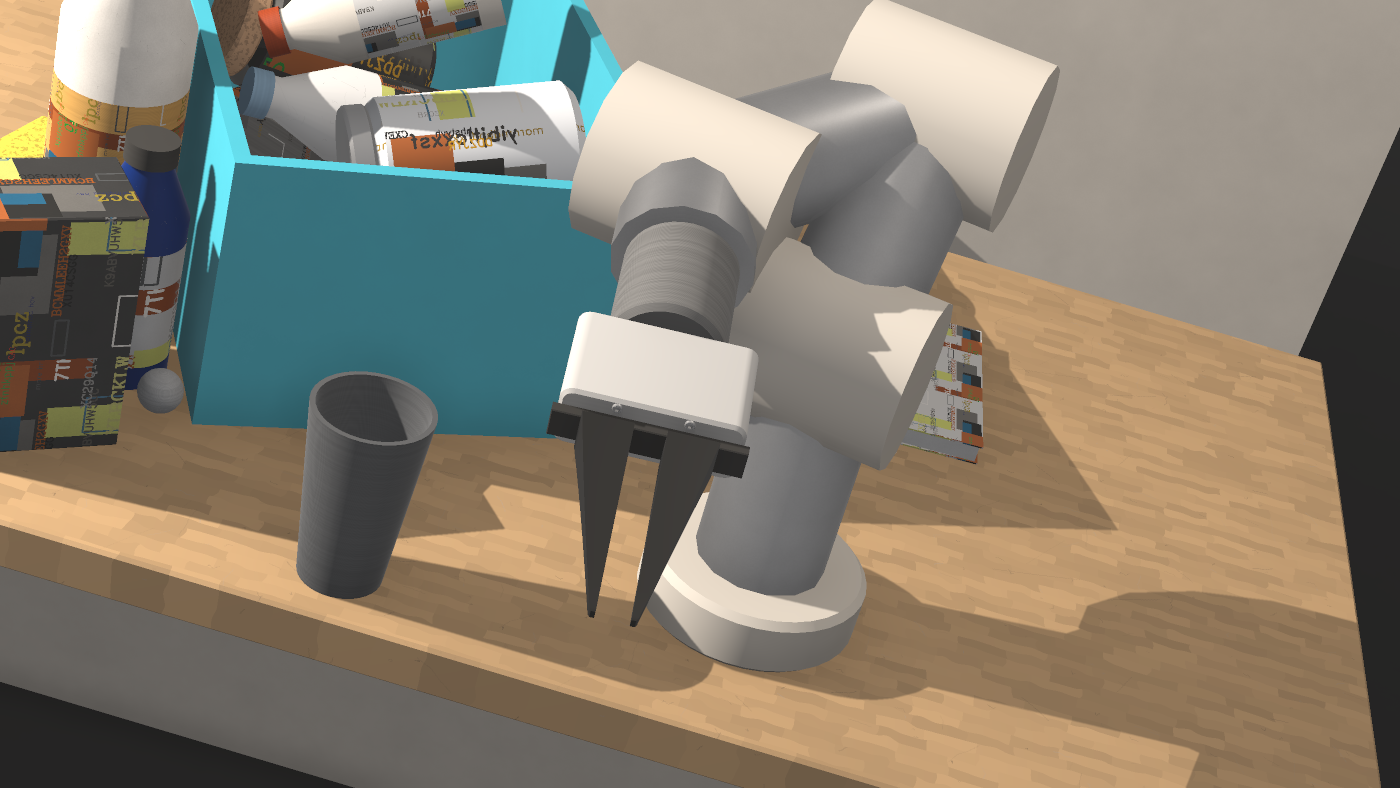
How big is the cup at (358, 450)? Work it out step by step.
Real size ≈ 11.8 cm
Edges: (313, 589), (384, 375)
Size in the image = √((384 - 313)² + (589 - 375)²) = 225 px
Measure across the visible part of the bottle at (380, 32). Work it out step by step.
Real size ≈ 13.0 cm
Edges: (262, 32), (474, 32)
Size in the image = 474 - 262 = 212 px
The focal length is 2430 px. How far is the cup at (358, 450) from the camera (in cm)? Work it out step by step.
Depth = focal length × real size / size in the image = 2430 × 11.8 / 225 = 127.4 cm
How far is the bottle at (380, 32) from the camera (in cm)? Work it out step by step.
Depth = focal length × real size / size in the image = 2430 × 13.0 / 212 = 149.0 cm
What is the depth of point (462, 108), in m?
1.411
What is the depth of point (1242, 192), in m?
1.857
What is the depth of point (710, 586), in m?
1.308
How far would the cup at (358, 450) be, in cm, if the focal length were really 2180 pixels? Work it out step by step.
Depth = focal length × real size / size in the image = 2180 × 11.8 / 225 = 114.3 cm
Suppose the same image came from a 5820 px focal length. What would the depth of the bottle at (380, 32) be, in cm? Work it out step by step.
Depth = focal length × real size / size in the image = 5820 × 13.0 / 212 = 356.9 cm
